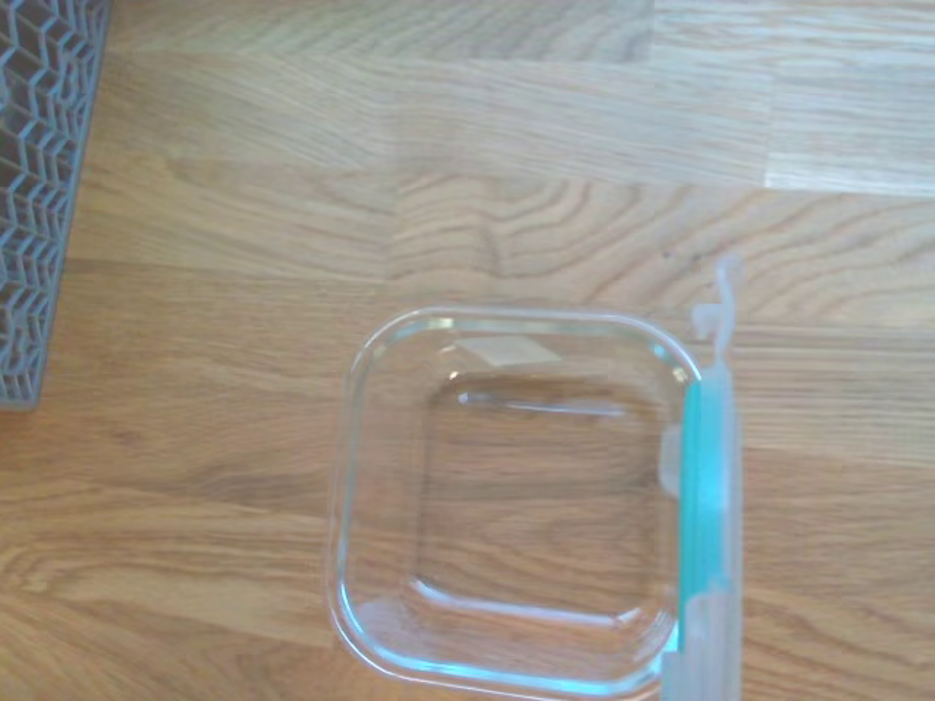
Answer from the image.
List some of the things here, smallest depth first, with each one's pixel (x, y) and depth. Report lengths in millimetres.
- clear glass food container: [528, 503]; 347 mm
- gray plastic basket: [51, 50]; 385 mm

